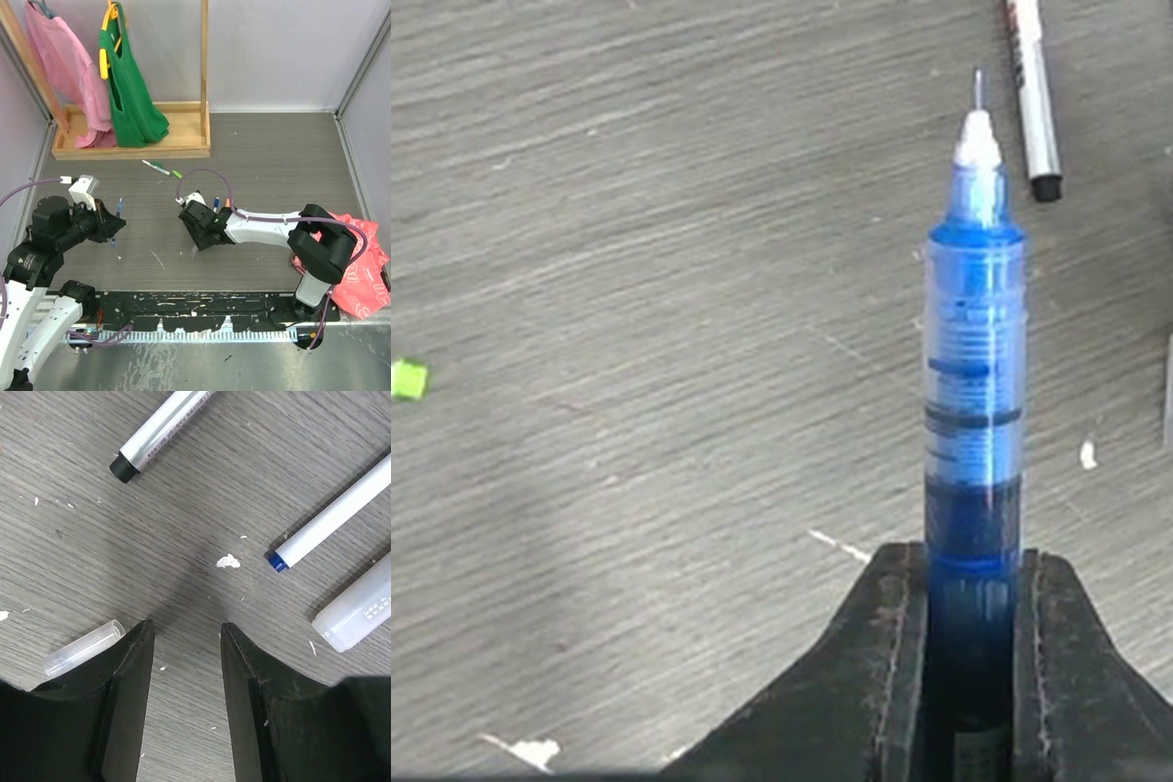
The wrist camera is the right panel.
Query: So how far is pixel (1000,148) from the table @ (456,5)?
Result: 16.9 centimetres
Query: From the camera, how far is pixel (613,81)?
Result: 36.9 centimetres
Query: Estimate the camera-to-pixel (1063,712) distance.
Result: 8.9 centimetres
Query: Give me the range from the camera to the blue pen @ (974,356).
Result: 11.3 centimetres
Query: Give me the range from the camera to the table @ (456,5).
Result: 36.1 centimetres
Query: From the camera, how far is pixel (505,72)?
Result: 36.1 centimetres
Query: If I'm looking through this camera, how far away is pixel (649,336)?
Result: 35.8 centimetres
